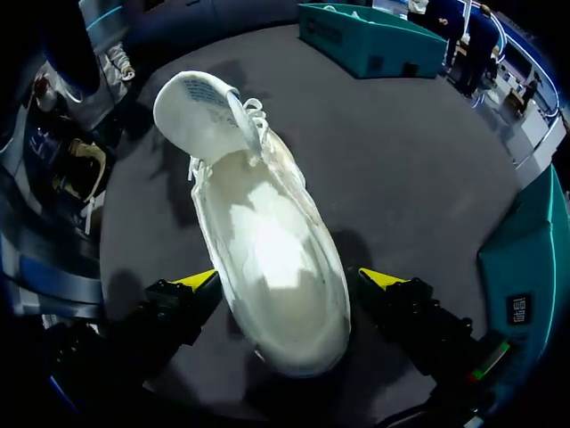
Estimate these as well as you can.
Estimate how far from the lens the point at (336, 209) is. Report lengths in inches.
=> 8.4 inches.
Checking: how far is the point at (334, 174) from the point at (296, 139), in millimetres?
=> 78 millimetres.
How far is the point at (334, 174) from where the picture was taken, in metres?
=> 0.232 metres.
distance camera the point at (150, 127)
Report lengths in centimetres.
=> 33.1 centimetres.
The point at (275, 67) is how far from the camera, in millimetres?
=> 363 millimetres.
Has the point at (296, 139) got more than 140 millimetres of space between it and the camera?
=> Yes.
